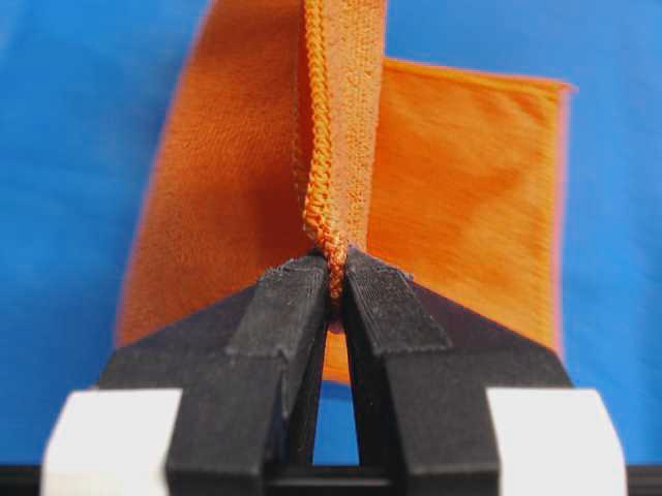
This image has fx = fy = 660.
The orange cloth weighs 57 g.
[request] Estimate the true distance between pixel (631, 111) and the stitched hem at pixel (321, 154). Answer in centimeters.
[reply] 20.3
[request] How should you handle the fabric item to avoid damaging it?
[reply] Grip its edge and lift gently without yanking.
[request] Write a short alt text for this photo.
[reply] Robot gripper pinching an orange cloth
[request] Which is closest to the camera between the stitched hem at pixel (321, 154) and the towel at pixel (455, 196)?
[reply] stitched hem
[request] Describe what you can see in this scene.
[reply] An orange cloth with stitched edges lies on a bright blue surface, with part of it lifted up towards the camera. My two dark gripper fingers, which have white patches on their sides, are closed on its edge.
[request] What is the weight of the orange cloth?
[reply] 57 g
